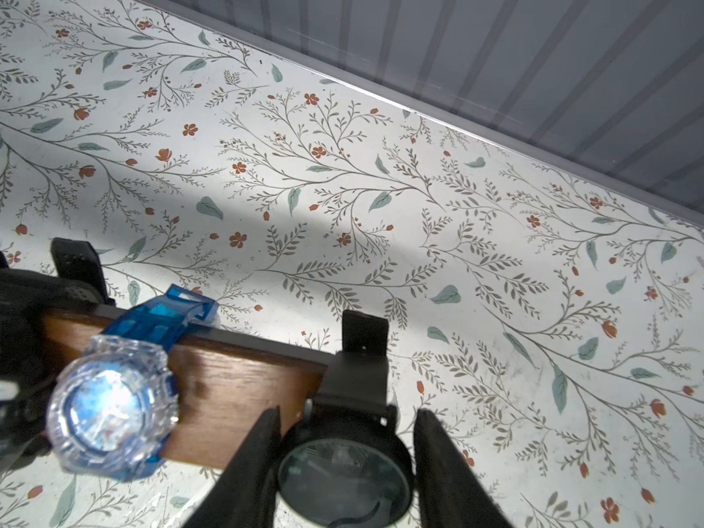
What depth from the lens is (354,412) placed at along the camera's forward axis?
85 millimetres

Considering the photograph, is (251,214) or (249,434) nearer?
(249,434)

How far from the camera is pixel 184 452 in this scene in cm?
11.4

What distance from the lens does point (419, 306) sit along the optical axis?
29.5cm

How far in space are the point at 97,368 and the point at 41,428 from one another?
0.132 ft

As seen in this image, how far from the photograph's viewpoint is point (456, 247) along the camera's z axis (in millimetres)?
321

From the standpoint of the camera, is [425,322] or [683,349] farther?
[683,349]

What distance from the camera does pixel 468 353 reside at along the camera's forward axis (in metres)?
0.285

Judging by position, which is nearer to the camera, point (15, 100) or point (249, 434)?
point (249, 434)

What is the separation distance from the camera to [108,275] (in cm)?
27.0

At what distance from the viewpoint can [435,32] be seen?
33.4cm

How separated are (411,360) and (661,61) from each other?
368 mm

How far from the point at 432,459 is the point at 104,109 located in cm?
44.0

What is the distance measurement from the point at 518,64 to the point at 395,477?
407mm

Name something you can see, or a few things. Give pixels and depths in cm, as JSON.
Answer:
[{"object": "stand", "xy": [238, 389], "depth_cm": 11.4}, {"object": "black watch", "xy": [344, 475], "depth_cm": 8.3}]

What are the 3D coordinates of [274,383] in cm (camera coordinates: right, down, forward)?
(-3.0, 4.3, 11.5)

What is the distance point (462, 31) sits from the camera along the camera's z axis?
1.062 ft

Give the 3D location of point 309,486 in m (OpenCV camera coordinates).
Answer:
(-0.012, 0.058, 0.084)
